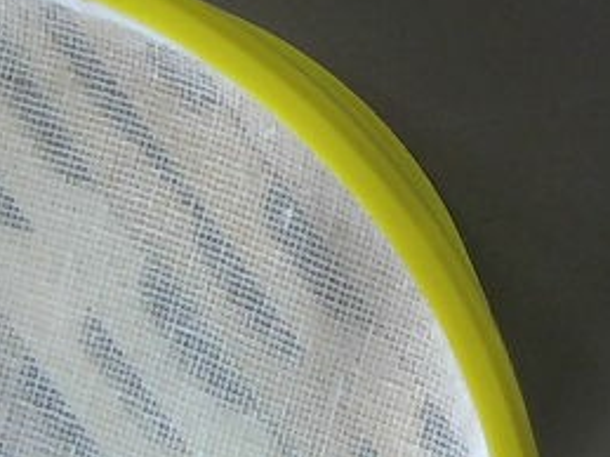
Can you tell how far the spot at pixel (410, 359) is from the camera? Roughly is fine. Spell it out. Nineteen centimetres
How far does the spot at pixel (540, 116) sit from the spot at pixel (93, 27)? Roughly is fine. Spell it out. Thirteen centimetres
Which one is closer to the lens, the spot at pixel (93, 27) or the spot at pixel (467, 64), in this image? The spot at pixel (93, 27)
Say whether the spot at pixel (540, 116) sits closer to the lens than the spot at pixel (389, 418) does. (yes/no) No
Which has the larger depth value, the spot at pixel (415, 83) or the spot at pixel (335, 406)? The spot at pixel (415, 83)
